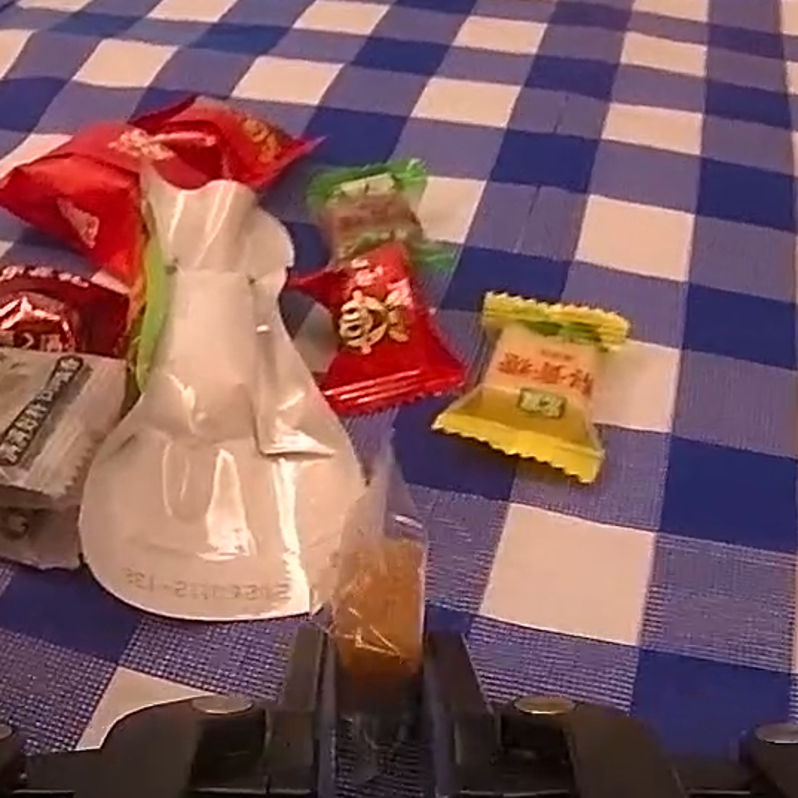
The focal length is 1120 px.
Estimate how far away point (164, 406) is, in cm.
19.4
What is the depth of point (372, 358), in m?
0.226
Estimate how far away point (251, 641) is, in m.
0.185
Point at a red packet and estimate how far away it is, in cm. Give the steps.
Position in the image: (397, 357)
Edge pixels: (347, 258), (402, 403)
Size in the image = sqrt((402 - 347)^2 + (403 - 258)^2) = 155 px
Real size: about 3.2 cm
Depth = focal length * real size / size in the image = 1120 * 3.2 / 155 = 23.1 cm
